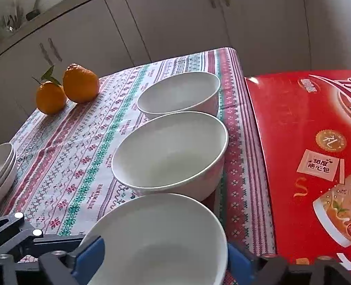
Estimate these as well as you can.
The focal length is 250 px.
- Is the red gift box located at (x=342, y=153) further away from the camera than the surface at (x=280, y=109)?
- no
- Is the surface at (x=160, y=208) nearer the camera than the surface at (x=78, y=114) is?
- yes
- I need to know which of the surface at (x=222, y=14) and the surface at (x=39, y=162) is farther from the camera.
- the surface at (x=222, y=14)
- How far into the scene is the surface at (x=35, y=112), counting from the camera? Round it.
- around 0.65 m
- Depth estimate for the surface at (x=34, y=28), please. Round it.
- around 1.03 m
